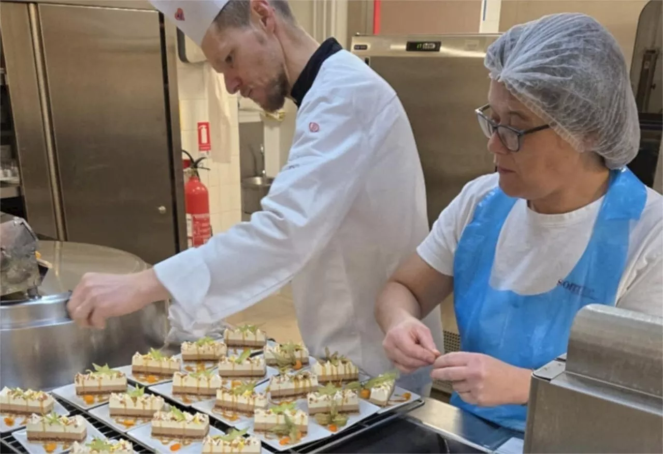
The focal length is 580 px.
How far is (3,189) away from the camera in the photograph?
8.29 feet

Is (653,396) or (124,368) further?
(124,368)

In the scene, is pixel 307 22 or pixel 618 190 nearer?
pixel 618 190

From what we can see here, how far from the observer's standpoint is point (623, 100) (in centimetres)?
103

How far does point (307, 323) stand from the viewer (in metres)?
1.41

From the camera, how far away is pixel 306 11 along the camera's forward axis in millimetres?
3742

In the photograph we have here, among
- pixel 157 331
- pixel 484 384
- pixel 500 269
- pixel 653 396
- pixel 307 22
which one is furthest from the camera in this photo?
pixel 307 22

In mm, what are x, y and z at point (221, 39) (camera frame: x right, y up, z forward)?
(-248, 425, 1314)

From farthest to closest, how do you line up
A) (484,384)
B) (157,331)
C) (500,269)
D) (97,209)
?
1. (97,209)
2. (157,331)
3. (500,269)
4. (484,384)

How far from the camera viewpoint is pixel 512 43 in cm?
108

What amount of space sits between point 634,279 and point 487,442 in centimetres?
38

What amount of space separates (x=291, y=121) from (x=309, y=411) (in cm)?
326

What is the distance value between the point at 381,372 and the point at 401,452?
1.18 ft

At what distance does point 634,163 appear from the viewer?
2.53 metres

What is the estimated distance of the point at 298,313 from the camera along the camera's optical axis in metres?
1.43

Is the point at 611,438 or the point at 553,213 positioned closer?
the point at 611,438

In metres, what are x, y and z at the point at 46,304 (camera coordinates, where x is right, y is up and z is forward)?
(-0.63, -0.17, 1.29)

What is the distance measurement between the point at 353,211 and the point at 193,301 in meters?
0.42

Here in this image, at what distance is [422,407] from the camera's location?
44.9 inches

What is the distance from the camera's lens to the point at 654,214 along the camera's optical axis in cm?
102

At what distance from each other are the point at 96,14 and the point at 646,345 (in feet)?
9.24

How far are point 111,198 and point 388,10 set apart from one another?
1966 millimetres

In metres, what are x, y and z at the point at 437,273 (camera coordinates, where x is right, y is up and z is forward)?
(0.24, -0.10, 1.29)
